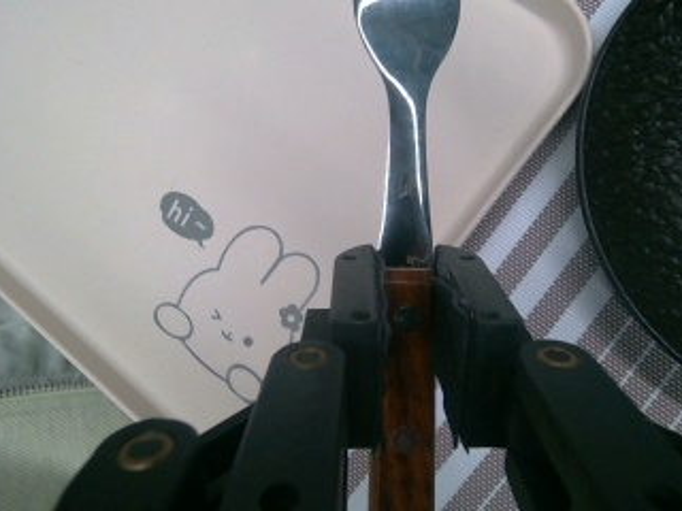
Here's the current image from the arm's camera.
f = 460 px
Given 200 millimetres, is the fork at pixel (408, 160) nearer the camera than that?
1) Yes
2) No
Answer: 1
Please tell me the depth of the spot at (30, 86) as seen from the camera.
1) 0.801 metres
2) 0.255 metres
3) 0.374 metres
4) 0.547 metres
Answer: 2
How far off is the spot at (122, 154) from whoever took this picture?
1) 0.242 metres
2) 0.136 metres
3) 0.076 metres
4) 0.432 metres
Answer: 1
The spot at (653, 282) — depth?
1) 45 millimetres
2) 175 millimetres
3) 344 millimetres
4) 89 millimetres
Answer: 2
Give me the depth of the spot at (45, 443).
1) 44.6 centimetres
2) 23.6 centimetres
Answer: 2
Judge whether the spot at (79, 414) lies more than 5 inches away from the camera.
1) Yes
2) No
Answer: 1
